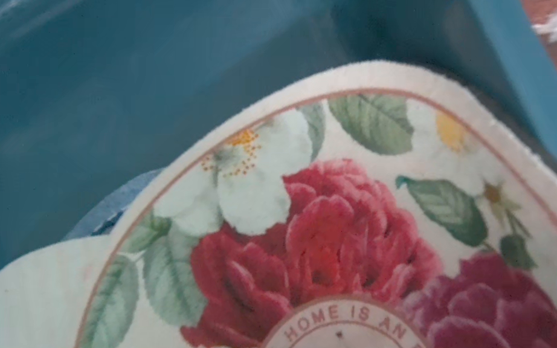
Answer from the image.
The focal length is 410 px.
Question: What's the 3D distance the spot at x=540, y=5 to the spot at x=228, y=87?
Answer: 11.0 cm

Question: Which one's further back, the spot at x=228, y=87 or the spot at x=351, y=132?
Answer: The farther one is the spot at x=228, y=87.

Question: depth of the spot at x=160, y=331
Answer: Roughly 11.5 cm from the viewpoint.

Question: Distance from camera to the spot at x=286, y=323: does it exceed 6.3 cm? Write 1 for yes and 0 for no.
Answer: 1

